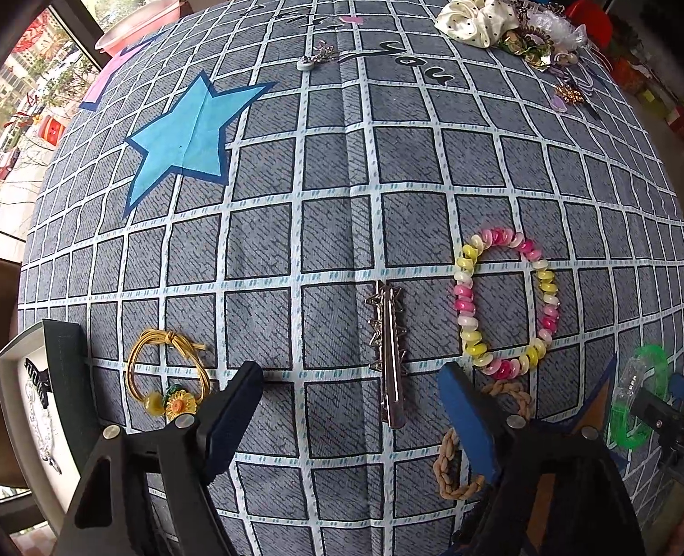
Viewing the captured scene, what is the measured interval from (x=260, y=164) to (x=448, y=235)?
4.23 inches

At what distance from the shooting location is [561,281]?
120mm

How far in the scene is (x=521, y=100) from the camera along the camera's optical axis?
14.6cm

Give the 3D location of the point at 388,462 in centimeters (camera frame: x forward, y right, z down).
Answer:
(10.9, 2.1, 8.6)

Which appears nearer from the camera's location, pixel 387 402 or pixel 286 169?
pixel 387 402

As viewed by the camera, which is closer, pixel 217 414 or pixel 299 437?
pixel 217 414

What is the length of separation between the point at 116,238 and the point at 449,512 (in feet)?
0.862

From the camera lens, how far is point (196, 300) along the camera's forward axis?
0.130 m

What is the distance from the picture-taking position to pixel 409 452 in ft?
0.358

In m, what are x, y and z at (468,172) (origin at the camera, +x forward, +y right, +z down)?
(0.135, 0.069, -0.059)

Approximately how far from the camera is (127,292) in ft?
0.438

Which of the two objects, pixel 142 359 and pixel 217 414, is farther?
pixel 142 359

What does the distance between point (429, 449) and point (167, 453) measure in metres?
0.111

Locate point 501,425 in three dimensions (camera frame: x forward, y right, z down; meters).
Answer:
(0.066, 0.048, 0.044)

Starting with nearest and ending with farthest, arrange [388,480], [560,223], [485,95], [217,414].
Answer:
[217,414] → [388,480] → [560,223] → [485,95]

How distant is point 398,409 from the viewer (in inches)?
4.41

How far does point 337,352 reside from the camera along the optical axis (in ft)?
0.393

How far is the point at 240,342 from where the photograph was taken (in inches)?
4.90

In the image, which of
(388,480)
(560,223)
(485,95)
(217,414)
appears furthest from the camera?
(485,95)

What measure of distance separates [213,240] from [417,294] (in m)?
0.107

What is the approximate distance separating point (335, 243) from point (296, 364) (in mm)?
58

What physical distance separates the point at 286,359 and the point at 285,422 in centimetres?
3.0

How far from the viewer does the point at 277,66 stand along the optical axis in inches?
6.36
